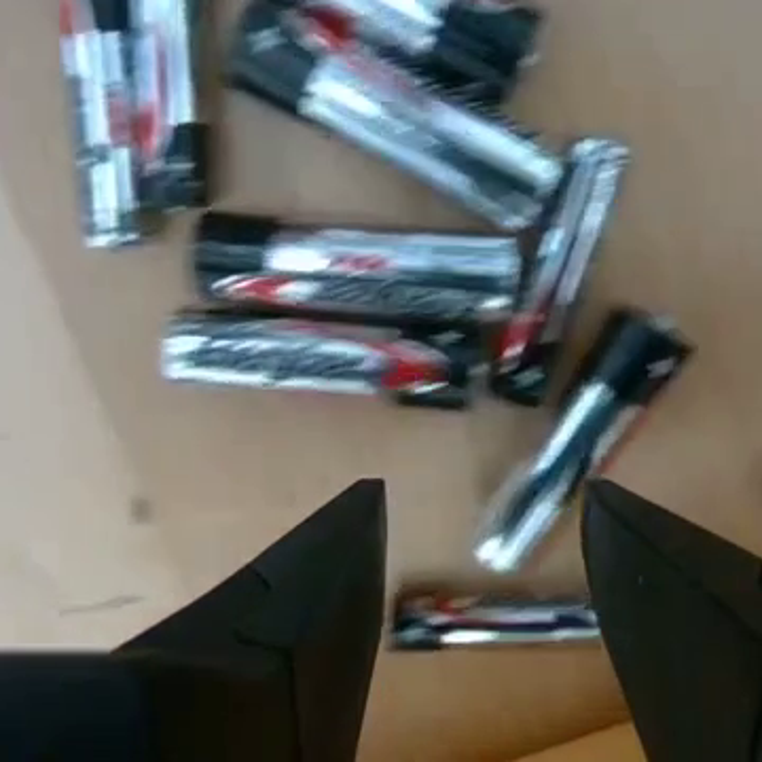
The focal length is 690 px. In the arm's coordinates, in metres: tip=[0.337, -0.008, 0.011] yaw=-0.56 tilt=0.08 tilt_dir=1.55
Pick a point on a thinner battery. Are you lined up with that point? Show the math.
Thinner battery: pixel (227, 348)
Where the gripper would land: (497, 470)
Offset right in the picture: about -0.043 m
Offset up in the picture: about 0.025 m
Picture right, in the arm's axes = (cos(yaw), sin(yaw)) = (cos(-0.56), sin(-0.56)) = (0.847, -0.531)
Picture up, in the arm's axes = (-sin(yaw), cos(yaw)) = (0.531, 0.847)
Move = offset right * picture right + offset up * picture up = -0.043 * (0.847, -0.531) + 0.025 * (0.531, 0.847) = (-0.023, 0.044) m
New position = tip + move = (0.337, -0.008) + (-0.023, 0.044) = (0.314, 0.036) m
Distance to move = sqrt((-0.023)^2 + 0.044^2) = 0.050 m
Lined up (within 0.02 m)? 0.050 >= 0.02, so no
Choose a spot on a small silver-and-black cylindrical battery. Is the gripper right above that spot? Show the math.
Small silver-and-black cylindrical battery: pixel (386, 276)
Where the gripper would land: (497, 470)
Offset right in the picture: about -0.018 m
Offset up in the picture: about 0.036 m
Picture right, in the arm's axes = (cos(yaw), sin(yaw)) = (cos(-0.56), sin(-0.56)) = (0.847, -0.531)
Picture up, in the arm's axes = (-sin(yaw), cos(yaw)) = (0.531, 0.847)
Move = offset right * picture right + offset up * picture up = -0.018 * (0.847, -0.531) + 0.036 * (0.531, 0.847) = (0.004, 0.040) m
New position = tip + move = (0.337, -0.008) + (0.004, 0.040) = (0.341, 0.032) m
Distance to move = sqrt(0.004^2 + 0.040^2) = 0.040 m
Lined up (within 0.02 m)? 0.040 >= 0.02, so no
